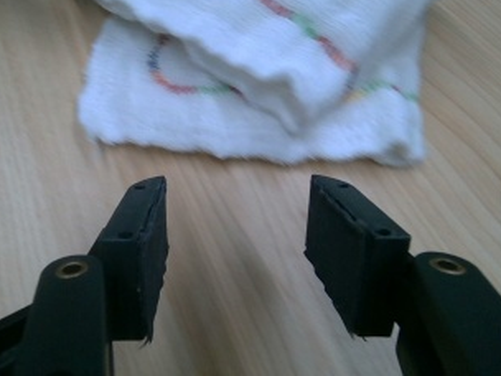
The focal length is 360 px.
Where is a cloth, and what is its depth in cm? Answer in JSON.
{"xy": [277, 81], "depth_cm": 13.2}
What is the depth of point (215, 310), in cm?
11.7
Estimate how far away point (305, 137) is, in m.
0.143
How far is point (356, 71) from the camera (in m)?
0.142
